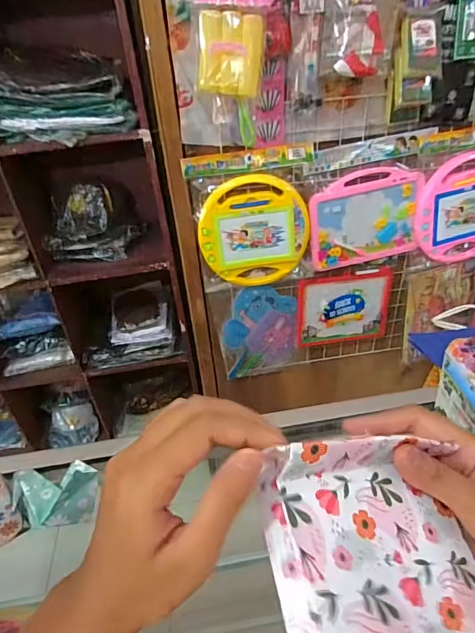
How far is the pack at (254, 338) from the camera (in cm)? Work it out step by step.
Opposite edges: (244, 288), (244, 377)
True span ≈ 27.3 cm
Span in the image = 377 − 288 = 89 px
Focal length ≈ 430 px
Depth = focal length × true span ÷ span in the image = 430 × 27.3 ÷ 89 = 131.9 cm
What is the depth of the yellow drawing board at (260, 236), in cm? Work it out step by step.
Opposite edges: (253, 173), (253, 286)
True span ≈ 29.5 cm
Span in the image = 286 − 173 = 113 px
Depth = focal length × true span ÷ span in the image = 430 × 29.5 ÷ 113 = 112.3 cm
